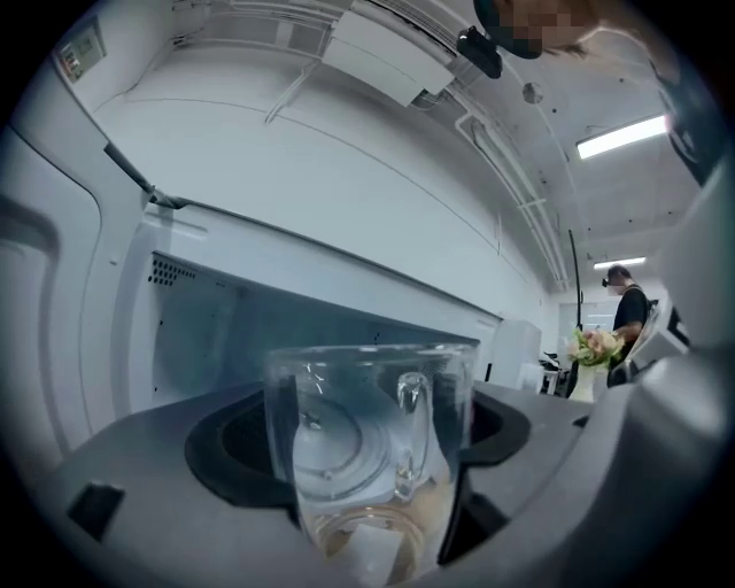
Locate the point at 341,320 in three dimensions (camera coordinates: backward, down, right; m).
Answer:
(-0.377, 0.058, -0.056)

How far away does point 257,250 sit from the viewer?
0.087 metres

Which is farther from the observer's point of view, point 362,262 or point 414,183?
point 414,183

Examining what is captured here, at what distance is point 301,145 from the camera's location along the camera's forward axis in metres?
0.862

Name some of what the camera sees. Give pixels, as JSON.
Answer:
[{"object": "cup", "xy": [369, 448]}, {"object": "loop handle", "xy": [415, 419]}]

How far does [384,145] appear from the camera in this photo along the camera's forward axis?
1.158 meters

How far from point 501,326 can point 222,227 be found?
0.934 ft

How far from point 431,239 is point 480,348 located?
1.290 m

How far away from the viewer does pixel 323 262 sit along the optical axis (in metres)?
0.101

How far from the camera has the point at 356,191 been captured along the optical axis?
1024mm

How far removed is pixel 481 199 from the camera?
1.812 meters

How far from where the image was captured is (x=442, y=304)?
0.468 ft

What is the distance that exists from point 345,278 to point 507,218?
10.653ft

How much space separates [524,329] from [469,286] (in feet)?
5.013

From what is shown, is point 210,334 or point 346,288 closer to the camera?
point 346,288

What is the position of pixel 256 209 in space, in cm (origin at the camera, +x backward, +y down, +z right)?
(-76.7, -45.4, -58.3)

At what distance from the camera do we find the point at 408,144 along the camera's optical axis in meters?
1.293

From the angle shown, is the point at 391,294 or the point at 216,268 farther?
the point at 391,294
